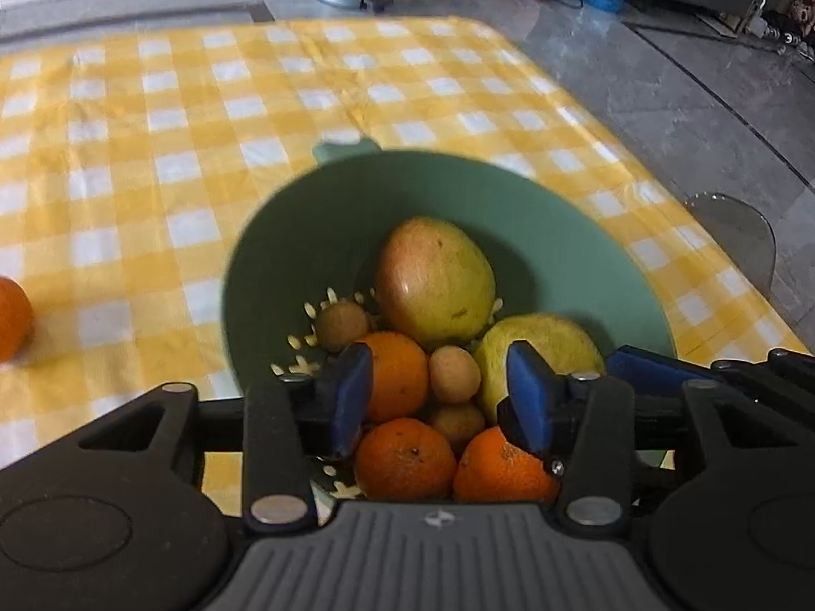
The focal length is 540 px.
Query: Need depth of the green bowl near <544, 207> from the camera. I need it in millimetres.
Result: The depth is 286 millimetres.
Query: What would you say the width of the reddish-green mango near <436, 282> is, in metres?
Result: 0.065 metres wide.
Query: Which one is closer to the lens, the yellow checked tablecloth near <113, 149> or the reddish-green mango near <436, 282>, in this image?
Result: I'd say the reddish-green mango.
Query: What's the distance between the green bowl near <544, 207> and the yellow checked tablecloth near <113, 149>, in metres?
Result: Approximately 0.291 metres.
